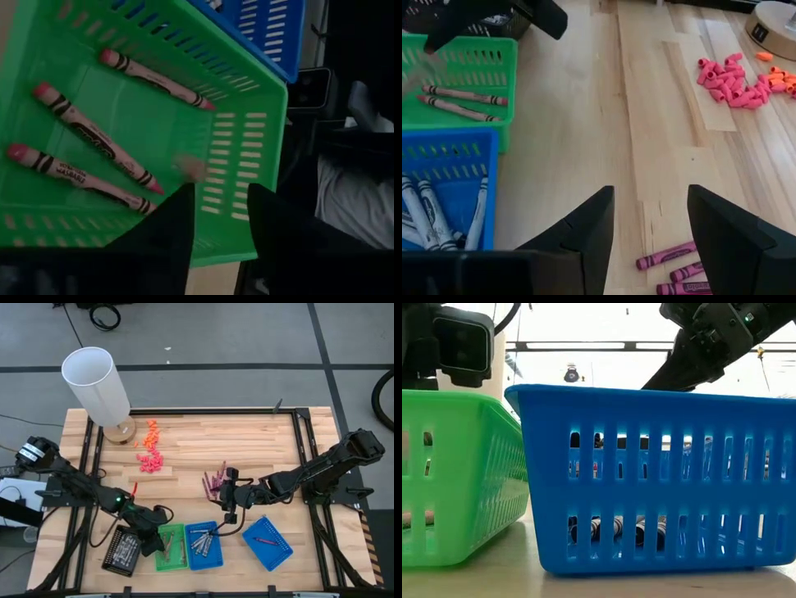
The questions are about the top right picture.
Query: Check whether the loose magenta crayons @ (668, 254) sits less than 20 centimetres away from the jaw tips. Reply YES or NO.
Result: YES
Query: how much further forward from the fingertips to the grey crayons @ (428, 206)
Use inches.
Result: The forward distance from the fingertips along the tool axis to the grey crayons @ (428, 206) is 2.9 inches.
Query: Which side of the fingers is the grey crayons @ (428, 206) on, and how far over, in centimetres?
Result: To line the gripper up with the grey crayons @ (428, 206), it needs to move 16.2 centimetres to the left.
